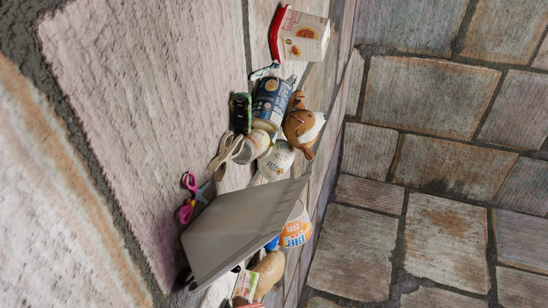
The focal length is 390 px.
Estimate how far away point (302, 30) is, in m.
0.882
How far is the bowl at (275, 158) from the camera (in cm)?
100.3
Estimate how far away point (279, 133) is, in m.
0.958
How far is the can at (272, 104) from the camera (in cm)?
89.7
